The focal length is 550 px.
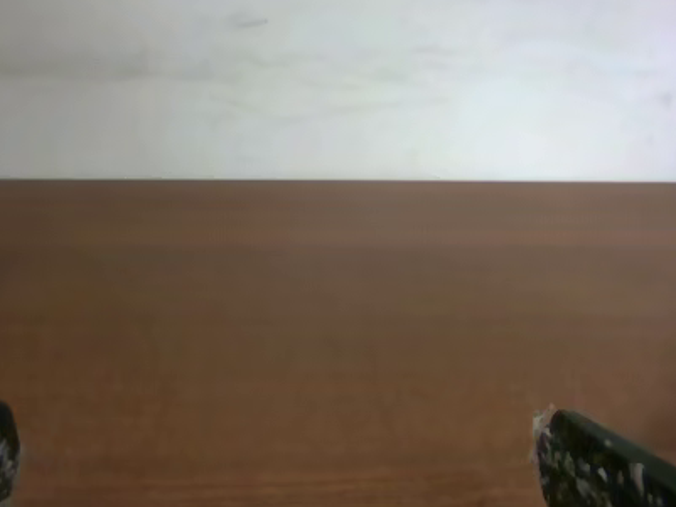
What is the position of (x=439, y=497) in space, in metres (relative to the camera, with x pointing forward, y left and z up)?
(0.284, -0.050, -0.124)

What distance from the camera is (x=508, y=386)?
1.172ft

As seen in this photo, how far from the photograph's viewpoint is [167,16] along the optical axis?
52.5 centimetres

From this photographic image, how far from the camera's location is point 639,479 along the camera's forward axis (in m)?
0.077

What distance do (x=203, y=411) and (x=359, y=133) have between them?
37.9cm

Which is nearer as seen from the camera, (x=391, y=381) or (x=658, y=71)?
(x=391, y=381)

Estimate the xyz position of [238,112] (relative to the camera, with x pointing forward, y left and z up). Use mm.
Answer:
(581, 108, 153)

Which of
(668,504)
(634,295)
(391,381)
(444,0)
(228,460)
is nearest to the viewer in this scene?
(668,504)

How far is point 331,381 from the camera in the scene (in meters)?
0.349

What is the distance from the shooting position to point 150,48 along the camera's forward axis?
0.539m

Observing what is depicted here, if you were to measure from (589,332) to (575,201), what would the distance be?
240mm

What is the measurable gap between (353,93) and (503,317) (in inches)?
11.47

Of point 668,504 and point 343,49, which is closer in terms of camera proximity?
point 668,504

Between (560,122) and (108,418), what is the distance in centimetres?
54.5

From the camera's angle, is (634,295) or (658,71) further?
(658,71)

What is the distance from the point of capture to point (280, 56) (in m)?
0.556

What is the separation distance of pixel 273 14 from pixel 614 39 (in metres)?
0.350

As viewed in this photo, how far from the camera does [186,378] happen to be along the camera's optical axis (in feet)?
1.124

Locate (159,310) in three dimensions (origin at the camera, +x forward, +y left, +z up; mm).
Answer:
(399, 134, -43)

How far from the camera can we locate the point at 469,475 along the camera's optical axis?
0.974ft

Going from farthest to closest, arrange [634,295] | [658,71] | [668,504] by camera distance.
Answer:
1. [658,71]
2. [634,295]
3. [668,504]

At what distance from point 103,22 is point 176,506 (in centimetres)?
46.5

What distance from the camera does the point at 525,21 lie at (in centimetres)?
56.2
